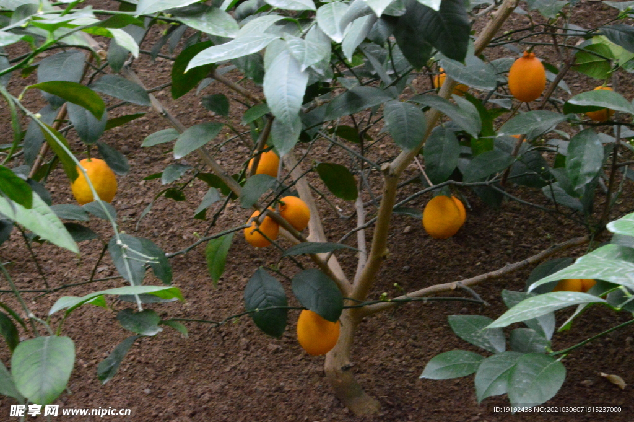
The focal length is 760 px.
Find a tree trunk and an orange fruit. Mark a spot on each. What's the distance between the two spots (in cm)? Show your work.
Tree trunk: pixel (343, 369), depth ≈ 120.4 cm
Orange fruit: pixel (527, 78), depth ≈ 107.3 cm
Offset across the image ≈ 50.7 cm
Depth offset = 120.4 − 107.3 = 13.1 cm
Total distance = √(offset across the image² + depth offset²) = √(50.7² + 13.1²) = 52.4 cm
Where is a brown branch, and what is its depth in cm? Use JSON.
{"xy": [477, 278], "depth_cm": 118.2}
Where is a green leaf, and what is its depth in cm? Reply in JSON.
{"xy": [116, 290], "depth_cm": 67.6}
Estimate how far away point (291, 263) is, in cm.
146.5
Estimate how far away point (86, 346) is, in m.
1.315
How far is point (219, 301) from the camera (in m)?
1.389
